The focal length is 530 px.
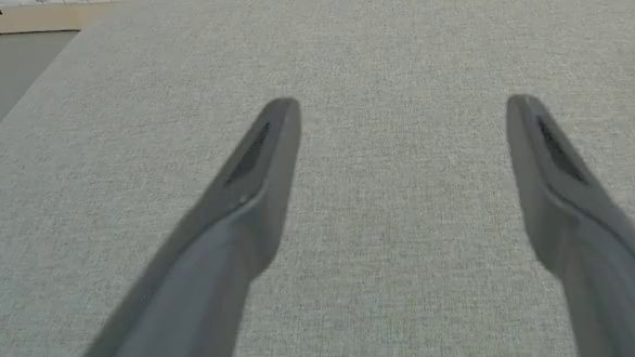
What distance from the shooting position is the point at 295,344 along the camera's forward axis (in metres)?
0.235

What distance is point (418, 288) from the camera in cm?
23.7

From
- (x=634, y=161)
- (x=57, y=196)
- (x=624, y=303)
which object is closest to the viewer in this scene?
(x=624, y=303)

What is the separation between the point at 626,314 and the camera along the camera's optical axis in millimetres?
63

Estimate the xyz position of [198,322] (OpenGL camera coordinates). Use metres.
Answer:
(-0.014, -0.017, -0.071)

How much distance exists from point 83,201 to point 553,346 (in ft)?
0.816

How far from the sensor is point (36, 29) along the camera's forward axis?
1140 mm

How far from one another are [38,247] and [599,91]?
31.8 centimetres

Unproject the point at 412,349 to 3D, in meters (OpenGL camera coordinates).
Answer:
(0.038, -0.068, -0.224)

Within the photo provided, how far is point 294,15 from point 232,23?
49mm

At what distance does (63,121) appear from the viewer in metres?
0.372

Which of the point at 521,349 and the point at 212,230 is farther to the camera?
the point at 521,349

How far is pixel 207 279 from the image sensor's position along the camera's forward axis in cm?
7.4

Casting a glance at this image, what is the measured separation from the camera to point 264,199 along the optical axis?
0.087 meters

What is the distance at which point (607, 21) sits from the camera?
33.0 cm

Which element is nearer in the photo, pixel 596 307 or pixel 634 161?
pixel 596 307

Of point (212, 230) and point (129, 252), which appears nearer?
point (212, 230)

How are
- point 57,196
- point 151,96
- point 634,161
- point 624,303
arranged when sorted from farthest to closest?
point 151,96 → point 57,196 → point 634,161 → point 624,303

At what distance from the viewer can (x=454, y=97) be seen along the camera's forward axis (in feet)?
0.995

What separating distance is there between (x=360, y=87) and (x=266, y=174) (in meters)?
0.245

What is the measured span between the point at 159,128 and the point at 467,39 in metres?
0.207

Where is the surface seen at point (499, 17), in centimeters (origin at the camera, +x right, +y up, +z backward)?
(13.0, 11.5, -35.5)

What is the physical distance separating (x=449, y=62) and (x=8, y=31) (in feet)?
3.741
